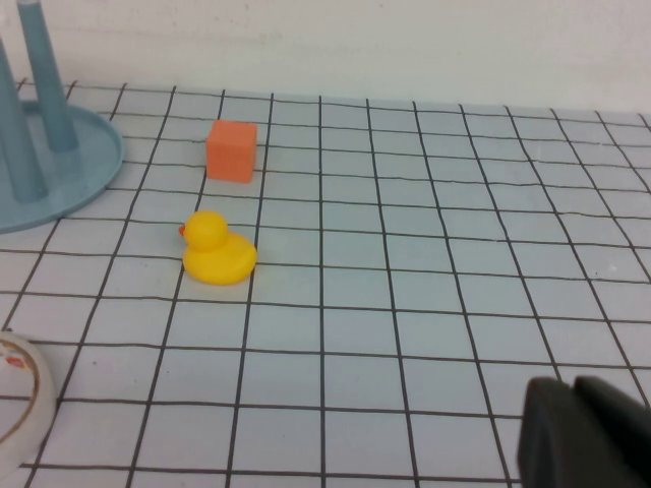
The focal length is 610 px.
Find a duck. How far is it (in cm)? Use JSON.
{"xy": [216, 250], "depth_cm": 40.3}
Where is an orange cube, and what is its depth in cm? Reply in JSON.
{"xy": [233, 149], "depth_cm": 48.5}
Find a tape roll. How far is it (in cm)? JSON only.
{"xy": [23, 391], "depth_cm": 33.7}
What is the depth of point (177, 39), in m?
0.58
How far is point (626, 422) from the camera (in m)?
0.09
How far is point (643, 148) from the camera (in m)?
0.60
